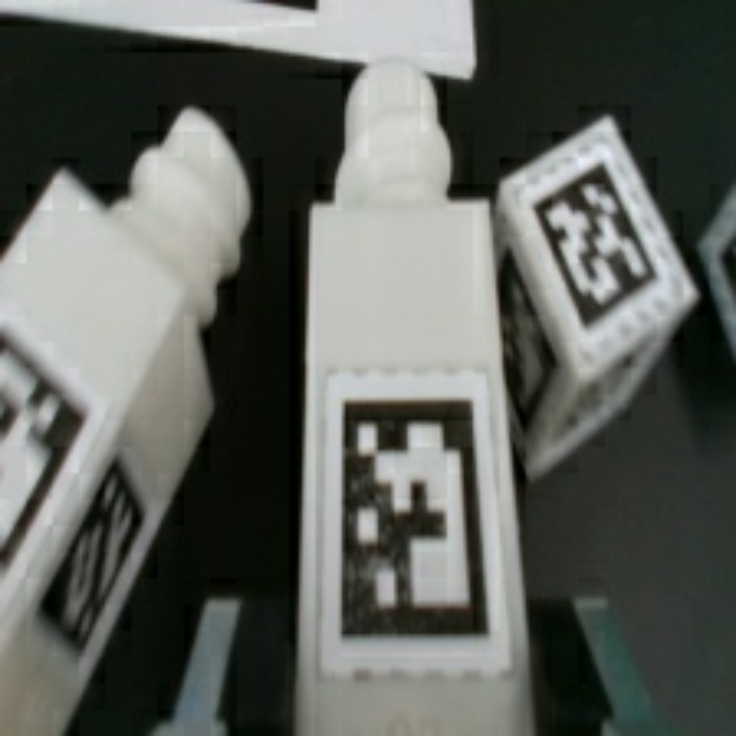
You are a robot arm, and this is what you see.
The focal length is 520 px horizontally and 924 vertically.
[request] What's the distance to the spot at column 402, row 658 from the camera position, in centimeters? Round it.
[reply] 7 cm.
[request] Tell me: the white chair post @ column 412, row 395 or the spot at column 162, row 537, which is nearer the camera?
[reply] The white chair post @ column 412, row 395.
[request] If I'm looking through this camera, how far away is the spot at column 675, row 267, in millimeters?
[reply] 112 mm.
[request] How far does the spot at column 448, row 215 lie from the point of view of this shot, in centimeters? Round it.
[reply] 9 cm.
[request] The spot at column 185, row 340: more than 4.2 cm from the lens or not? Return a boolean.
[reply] True
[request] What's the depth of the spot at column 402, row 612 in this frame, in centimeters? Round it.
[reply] 7 cm.
